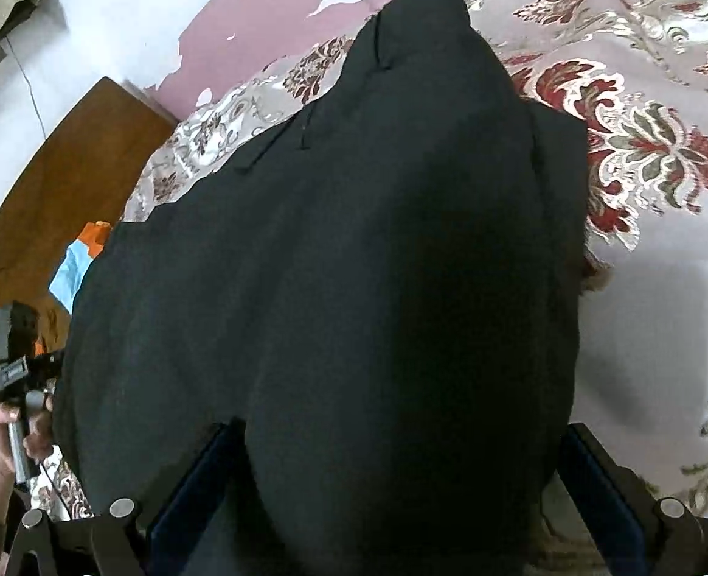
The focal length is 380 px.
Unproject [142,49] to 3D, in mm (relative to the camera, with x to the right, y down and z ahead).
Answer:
(-817, -901, 1030)

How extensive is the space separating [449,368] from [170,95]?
1571 mm

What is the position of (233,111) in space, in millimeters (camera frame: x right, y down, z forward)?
(-317, -456, 860)

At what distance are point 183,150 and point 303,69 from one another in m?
0.55

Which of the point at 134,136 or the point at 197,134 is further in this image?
the point at 134,136

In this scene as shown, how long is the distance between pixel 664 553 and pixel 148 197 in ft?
4.64

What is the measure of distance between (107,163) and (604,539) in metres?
1.59

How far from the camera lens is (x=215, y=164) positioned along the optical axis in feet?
2.69

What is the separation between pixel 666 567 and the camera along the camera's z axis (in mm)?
35

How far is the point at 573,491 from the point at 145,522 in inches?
4.42

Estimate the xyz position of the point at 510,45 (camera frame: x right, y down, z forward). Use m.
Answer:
(0.205, -0.345, 0.411)

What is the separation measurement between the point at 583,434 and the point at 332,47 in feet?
2.51

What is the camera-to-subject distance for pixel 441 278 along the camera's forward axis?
10.0 centimetres

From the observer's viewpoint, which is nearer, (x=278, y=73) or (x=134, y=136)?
(x=278, y=73)

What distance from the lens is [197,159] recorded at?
0.92 m

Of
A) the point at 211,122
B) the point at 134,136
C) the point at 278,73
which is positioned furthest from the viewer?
the point at 134,136

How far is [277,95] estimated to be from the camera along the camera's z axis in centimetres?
72.8

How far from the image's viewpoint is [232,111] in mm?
859

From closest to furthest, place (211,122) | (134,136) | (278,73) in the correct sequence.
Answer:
(278,73)
(211,122)
(134,136)

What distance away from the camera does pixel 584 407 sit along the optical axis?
0.11 metres

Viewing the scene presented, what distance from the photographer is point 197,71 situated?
3.512 feet

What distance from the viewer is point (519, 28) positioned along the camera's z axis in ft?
1.39
